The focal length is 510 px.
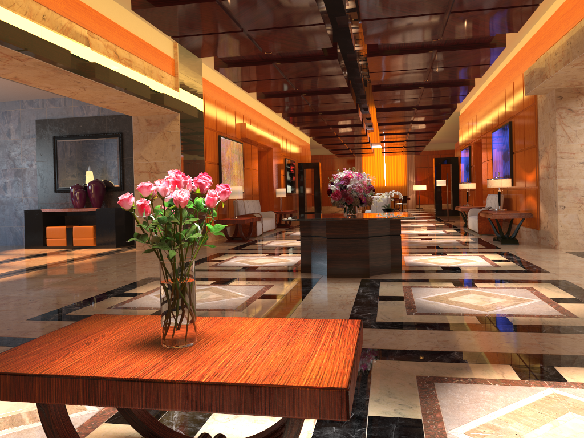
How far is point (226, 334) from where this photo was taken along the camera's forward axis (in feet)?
6.00

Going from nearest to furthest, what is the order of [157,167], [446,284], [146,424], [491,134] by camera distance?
[146,424] < [446,284] < [157,167] < [491,134]

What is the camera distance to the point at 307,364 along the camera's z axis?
4.86 feet

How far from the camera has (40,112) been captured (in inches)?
471

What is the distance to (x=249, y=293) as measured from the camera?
5364 millimetres

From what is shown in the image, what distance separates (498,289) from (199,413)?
3858mm

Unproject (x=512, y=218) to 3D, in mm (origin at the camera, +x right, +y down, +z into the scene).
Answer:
(4108, 360, 9393)

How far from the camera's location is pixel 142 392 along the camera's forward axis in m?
1.40

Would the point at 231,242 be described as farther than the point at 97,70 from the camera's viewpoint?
Yes

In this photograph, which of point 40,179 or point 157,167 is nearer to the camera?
point 157,167

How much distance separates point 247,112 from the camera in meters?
15.4

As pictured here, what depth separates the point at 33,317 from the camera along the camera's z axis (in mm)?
4523

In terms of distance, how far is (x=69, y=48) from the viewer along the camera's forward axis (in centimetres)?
665

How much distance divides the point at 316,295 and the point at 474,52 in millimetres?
5280

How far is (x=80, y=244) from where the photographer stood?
35.8ft

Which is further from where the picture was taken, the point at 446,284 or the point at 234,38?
the point at 234,38

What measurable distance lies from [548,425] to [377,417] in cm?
73

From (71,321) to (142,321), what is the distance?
2.66m

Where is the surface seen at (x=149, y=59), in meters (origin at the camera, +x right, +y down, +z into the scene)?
(-2.56, -2.50, 9.06)

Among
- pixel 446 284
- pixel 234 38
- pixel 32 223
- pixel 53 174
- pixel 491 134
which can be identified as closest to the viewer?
pixel 446 284

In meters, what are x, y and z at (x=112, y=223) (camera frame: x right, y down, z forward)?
(-3.83, 0.53, 10.76)

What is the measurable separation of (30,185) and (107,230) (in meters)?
2.79

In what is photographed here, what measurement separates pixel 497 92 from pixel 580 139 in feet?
15.6
